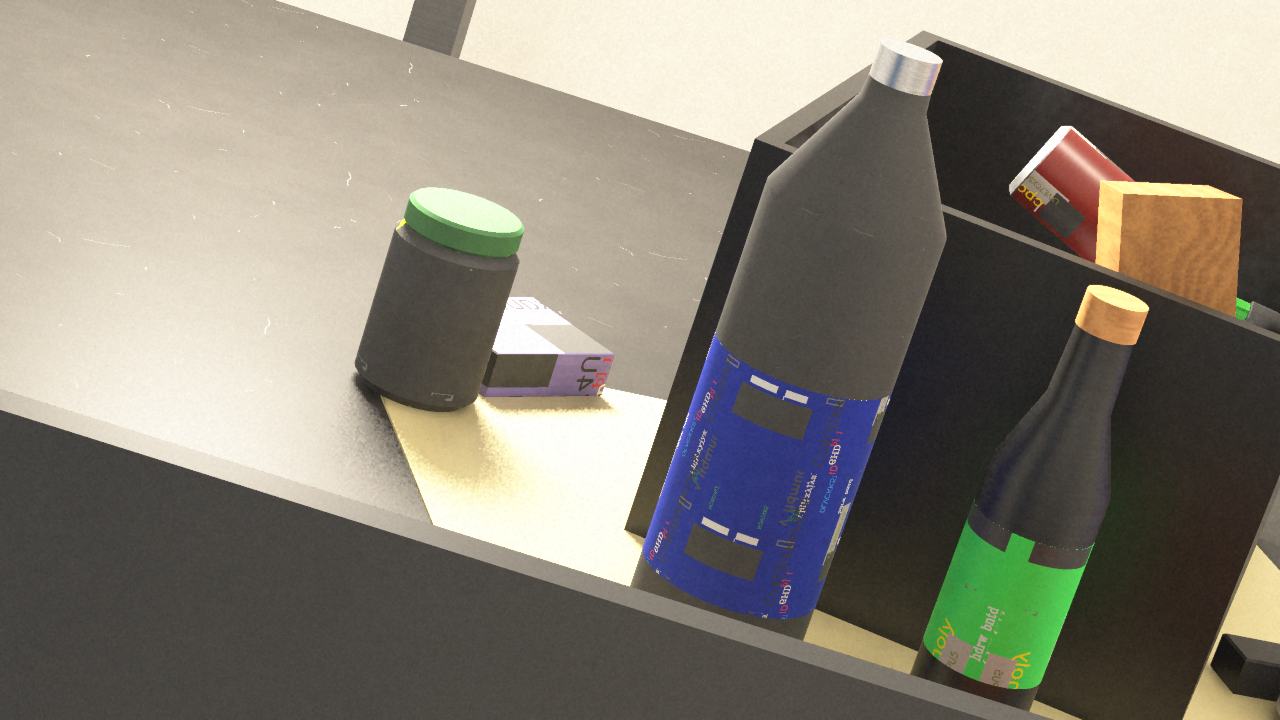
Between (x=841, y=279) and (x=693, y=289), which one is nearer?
(x=841, y=279)

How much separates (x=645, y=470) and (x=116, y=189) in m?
0.447

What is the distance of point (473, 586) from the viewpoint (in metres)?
1.265

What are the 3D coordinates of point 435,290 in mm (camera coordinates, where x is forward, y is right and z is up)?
(1781, -109, 37)

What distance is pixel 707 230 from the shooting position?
2.308m

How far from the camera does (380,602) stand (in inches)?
49.96

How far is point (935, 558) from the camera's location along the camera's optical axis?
1692mm

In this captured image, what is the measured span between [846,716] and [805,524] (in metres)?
0.298

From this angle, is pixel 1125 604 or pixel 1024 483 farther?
pixel 1125 604

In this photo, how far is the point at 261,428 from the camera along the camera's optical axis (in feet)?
5.638

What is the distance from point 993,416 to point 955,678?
14.7 cm

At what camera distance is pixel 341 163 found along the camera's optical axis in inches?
86.24

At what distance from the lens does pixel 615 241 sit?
2.217 metres

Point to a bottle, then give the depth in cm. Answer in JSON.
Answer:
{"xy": [804, 359], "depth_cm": 153.3}

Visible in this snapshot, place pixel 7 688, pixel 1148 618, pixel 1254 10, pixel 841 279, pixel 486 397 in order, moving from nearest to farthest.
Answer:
pixel 7 688
pixel 841 279
pixel 1148 618
pixel 486 397
pixel 1254 10

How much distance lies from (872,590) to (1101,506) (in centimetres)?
17.6

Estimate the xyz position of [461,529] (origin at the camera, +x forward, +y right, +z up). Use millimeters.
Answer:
(1671, -89, -85)

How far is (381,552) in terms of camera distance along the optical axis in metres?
1.263
